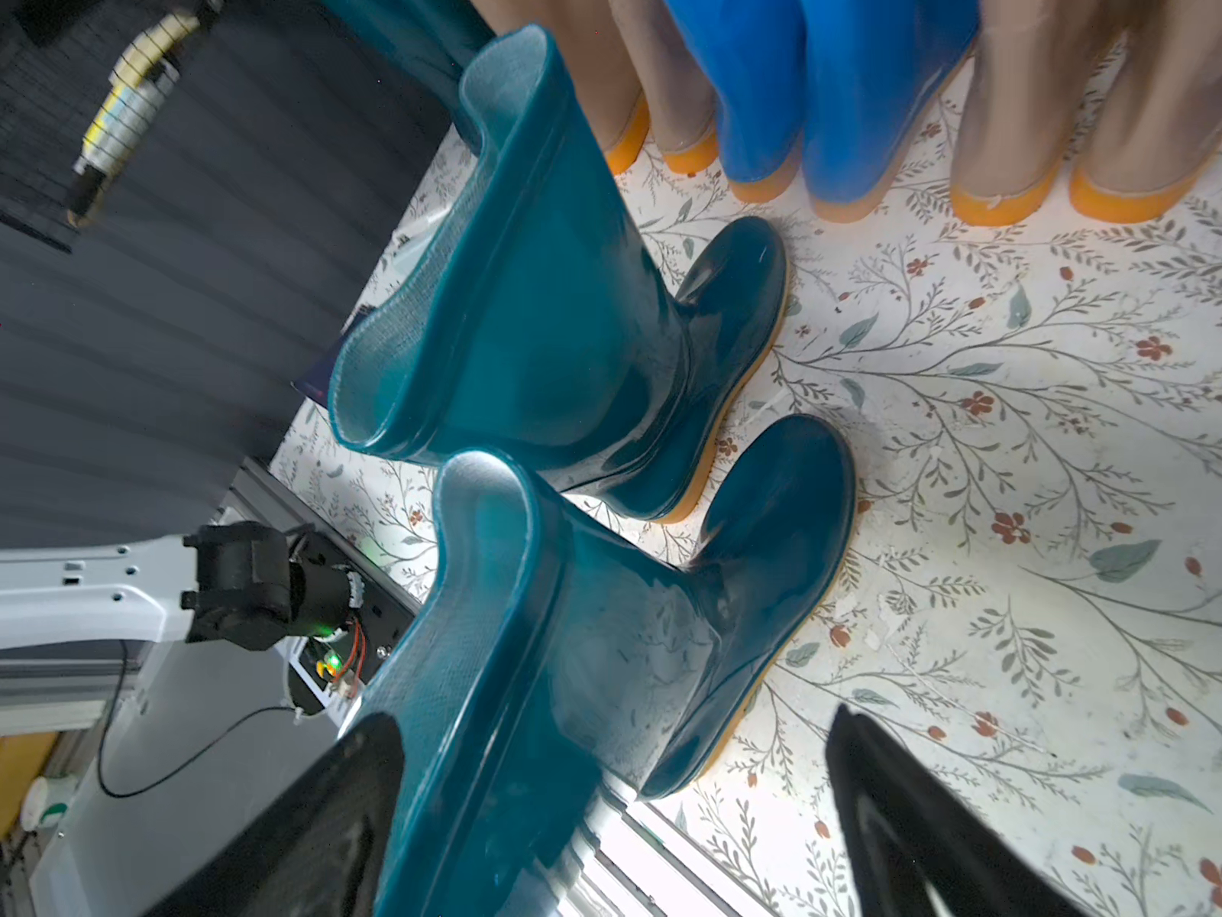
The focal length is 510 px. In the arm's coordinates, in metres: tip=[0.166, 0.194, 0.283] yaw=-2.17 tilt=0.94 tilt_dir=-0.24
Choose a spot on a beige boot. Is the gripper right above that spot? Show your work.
Beige boot: at (1202, 49)
Going straight down, the gripper lands at: (813, 698)
Gap right in the image ≈ 0.213 m
Gap up in the image ≈ 0.251 m
Image right, in the arm's axes = (cos(yaw), sin(yaw)) = (cos(-2.17), sin(-2.17)) = (-0.564, -0.826)
Image up, in the arm's axes = (-sin(yaw), cos(yaw)) = (0.826, -0.564)
Move = gap right · image right + gap up · image up = 0.213 · (-0.564, -0.826) + 0.251 · (0.826, -0.564) = (0.087, -0.318) m
Target = tip + move = (0.166, 0.194) + (0.087, -0.318) = (0.253, -0.124) m
Length of the move = √(0.087² + (-0.318)²) = 0.330 m
Lined up (within 0.02 m)? 0.330 ≥ 0.02, so no
